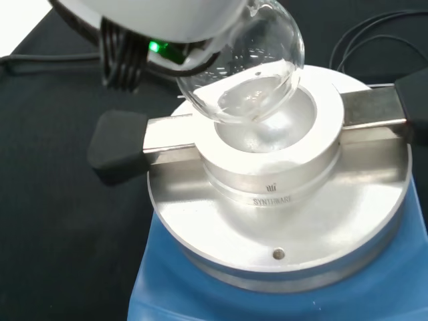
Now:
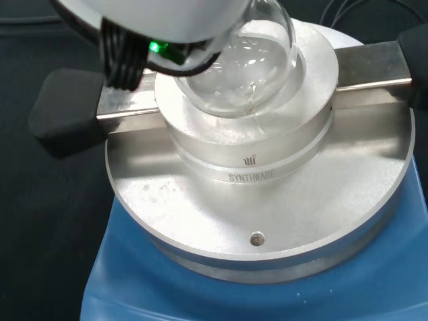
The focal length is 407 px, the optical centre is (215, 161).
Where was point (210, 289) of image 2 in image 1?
[238, 297]
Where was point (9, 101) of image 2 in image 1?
[50, 133]
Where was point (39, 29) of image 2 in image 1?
[75, 66]
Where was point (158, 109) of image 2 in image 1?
[194, 144]
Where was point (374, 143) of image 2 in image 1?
[377, 172]
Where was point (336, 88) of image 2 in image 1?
[343, 127]
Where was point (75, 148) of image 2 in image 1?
[124, 177]
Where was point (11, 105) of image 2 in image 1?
[53, 136]
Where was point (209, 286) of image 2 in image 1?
[237, 295]
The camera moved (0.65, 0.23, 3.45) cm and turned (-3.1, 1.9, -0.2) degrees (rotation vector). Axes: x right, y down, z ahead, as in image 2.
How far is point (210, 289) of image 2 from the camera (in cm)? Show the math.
Match in image 1: (238, 297)
Lens distortion: small
Corrected for the turn = (238, 297) rotated by (3.1, -1.9, 0.2) degrees = (224, 273)
Disparity in y = 273 - 289 = -16 px
Pixels from centre = 273 - 161 = 112 px
Depth = (focal length · move down - pixels from centre · move ahead) / disparity = (407 · 0.23 - 112 · 3.45) / (-16) = (93.61 - 386.4) / (-16) = -292.79 / (-16) = 18.3 cm
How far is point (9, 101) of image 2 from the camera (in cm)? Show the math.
Match in image 1: (50, 133)
Lens distortion: small
Corrected for the turn = (50, 133) rotated by (3.1, -1.9, 0.2) degrees = (33, 110)
Disparity in x = 33 - 9 = 24 px
Pixels from centre = 33 - 215 = -182 px
Depth = (focal length · move right - pixels from centre · move ahead) / disparity = (407 · 0.65 - (-182) · 3.45) / 24 = (264.55 - (-627.9)) / 24 = 892.45 / 24 = 37.2 cm
